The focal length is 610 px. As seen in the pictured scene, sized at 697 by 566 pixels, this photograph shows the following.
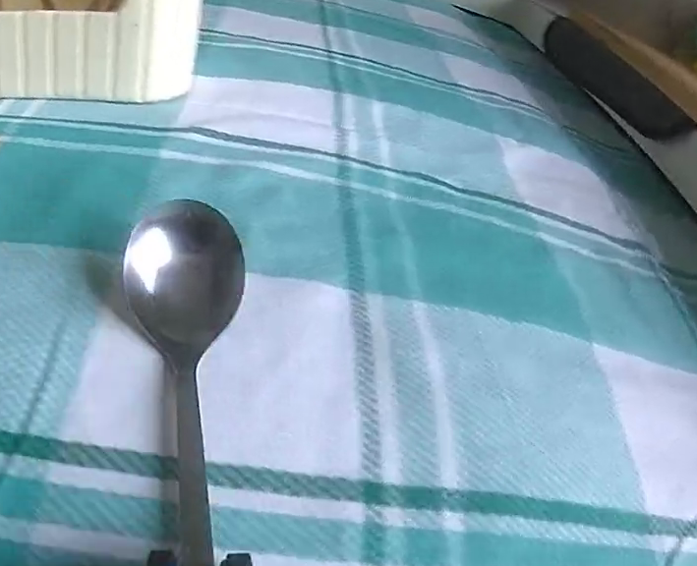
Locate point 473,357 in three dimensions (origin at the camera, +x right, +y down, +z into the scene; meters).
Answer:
(0.042, 0.023, 0.200)

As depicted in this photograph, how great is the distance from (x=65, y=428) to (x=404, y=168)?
20.9 cm

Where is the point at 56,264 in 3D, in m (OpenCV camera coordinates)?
(-0.092, -0.008, 0.178)

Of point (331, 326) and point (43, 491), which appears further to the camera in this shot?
point (331, 326)

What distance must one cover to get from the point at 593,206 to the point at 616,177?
8.5 centimetres

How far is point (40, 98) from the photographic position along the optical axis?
0.878 feet

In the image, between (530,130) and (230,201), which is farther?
(530,130)

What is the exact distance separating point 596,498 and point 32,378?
0.169 m

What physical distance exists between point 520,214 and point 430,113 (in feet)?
0.344

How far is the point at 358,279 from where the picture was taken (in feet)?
0.702

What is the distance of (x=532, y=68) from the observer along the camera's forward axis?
581 millimetres

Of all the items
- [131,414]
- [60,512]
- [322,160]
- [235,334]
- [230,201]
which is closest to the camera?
[60,512]

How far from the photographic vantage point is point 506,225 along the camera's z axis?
0.923 feet

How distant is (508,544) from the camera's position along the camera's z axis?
14.8 centimetres

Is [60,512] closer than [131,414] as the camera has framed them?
Yes

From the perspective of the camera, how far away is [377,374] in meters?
0.180

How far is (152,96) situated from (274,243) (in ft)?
0.406

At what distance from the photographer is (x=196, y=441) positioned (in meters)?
0.141

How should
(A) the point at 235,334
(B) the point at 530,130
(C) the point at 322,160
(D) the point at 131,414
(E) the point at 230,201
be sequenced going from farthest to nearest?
(B) the point at 530,130 > (C) the point at 322,160 > (E) the point at 230,201 > (A) the point at 235,334 > (D) the point at 131,414

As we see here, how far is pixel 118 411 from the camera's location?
143 millimetres

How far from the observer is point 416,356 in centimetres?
19.2

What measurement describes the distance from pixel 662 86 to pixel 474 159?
0.765 feet

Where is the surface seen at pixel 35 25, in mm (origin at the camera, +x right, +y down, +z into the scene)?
(-136, -131, 242)
